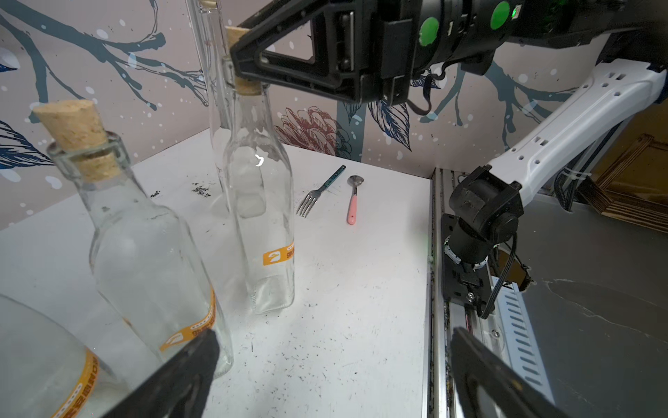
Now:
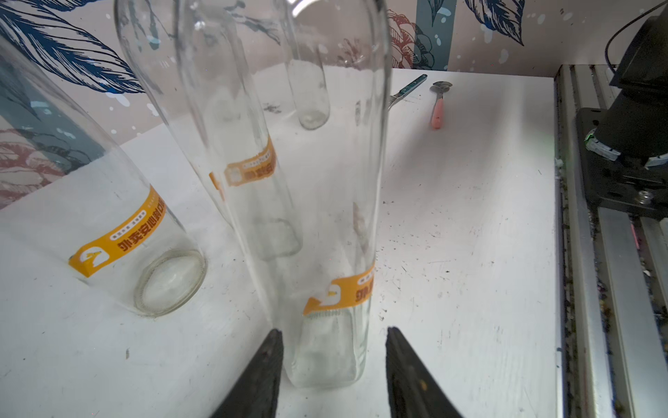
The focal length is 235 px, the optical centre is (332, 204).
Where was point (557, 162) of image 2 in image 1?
[430, 258]
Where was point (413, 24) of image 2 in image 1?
[335, 121]
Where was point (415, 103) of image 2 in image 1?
[336, 196]
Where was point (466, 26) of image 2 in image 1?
[373, 131]
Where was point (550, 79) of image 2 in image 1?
[428, 181]
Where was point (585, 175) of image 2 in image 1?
[443, 273]
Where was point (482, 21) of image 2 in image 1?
[384, 130]
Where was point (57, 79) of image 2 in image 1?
out of view
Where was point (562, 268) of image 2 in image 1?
[429, 352]
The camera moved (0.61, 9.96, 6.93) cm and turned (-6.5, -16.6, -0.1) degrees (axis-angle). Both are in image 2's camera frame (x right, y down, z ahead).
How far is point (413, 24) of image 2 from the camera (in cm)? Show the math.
Match in image 1: (335, 121)
Lens distortion: small, but non-square pixels can throw off triangulation
Depth by eye ~ 56.9 cm
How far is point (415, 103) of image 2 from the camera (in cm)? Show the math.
Match in image 1: (336, 196)
Lens distortion: small, but non-square pixels can throw off triangulation
Depth by eye ~ 44.5 cm
